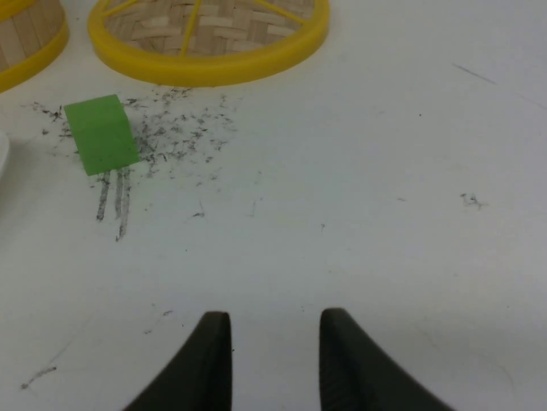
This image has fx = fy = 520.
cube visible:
Yes.
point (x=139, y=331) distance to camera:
0.247 meters.
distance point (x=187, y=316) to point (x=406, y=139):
0.198 meters.
